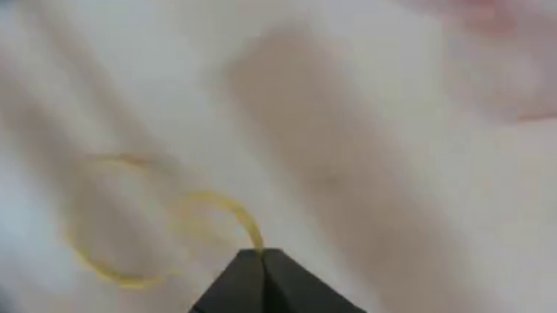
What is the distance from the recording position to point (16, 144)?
0.18 metres

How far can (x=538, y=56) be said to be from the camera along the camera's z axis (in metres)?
0.18

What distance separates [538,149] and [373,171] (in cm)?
5.8

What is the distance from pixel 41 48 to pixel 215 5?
6.8 centimetres

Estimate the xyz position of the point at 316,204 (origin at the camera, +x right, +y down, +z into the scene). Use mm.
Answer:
(14, 19, 189)

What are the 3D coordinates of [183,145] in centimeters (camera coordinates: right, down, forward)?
(-3.7, -0.4, 18.3)

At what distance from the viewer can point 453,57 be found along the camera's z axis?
0.18 meters

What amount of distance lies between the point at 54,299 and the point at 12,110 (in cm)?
8.6

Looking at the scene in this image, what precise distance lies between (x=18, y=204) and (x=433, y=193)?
0.552 feet

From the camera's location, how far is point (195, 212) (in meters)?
0.19

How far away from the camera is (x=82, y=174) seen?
186mm

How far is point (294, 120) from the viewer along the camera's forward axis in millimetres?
181

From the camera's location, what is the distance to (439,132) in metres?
0.18

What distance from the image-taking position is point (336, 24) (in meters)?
0.17

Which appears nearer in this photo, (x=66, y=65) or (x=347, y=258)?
(x=66, y=65)
